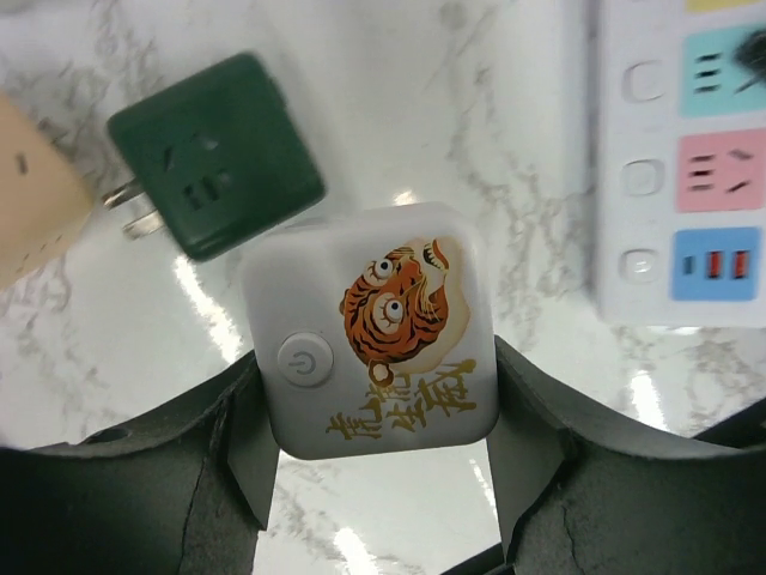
When passing the socket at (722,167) over to the dark green cube plug, does the object travel leftward in the photo? Answer: yes
If the image were rotated 180 degrees, which side of the socket would the dark green cube plug be on, right or left? Answer: right
